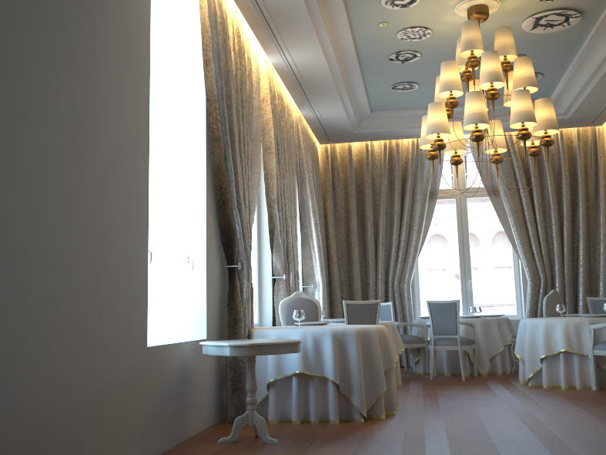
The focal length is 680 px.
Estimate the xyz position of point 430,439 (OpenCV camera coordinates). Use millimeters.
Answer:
(972, 1617, 5312)

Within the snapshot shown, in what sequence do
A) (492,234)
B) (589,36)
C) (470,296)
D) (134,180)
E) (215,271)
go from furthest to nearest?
(492,234) → (470,296) → (589,36) → (215,271) → (134,180)

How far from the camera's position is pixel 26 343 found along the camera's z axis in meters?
3.30

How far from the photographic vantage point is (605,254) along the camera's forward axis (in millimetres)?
11599

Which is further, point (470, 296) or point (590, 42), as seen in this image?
point (470, 296)

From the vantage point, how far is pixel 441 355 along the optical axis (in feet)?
34.5

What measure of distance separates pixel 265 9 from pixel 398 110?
501 centimetres

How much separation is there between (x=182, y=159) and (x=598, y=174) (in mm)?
8321

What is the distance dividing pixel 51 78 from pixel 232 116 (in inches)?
121

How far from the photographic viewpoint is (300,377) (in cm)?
623

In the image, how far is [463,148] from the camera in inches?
309

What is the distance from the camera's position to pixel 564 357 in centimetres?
841

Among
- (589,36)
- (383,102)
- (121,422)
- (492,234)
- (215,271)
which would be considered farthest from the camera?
(492,234)

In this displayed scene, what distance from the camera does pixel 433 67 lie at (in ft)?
31.3

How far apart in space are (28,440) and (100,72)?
218 centimetres

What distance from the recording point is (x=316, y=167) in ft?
39.0

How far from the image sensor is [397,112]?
1153 centimetres

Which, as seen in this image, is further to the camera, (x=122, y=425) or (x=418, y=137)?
(x=418, y=137)

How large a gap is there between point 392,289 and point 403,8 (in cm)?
578

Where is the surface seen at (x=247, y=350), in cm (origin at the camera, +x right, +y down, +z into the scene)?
(-41, 91, 511)

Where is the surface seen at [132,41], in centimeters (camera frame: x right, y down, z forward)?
(-119, -130, 471)

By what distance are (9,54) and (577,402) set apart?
6.32 metres

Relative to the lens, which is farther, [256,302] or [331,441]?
[256,302]
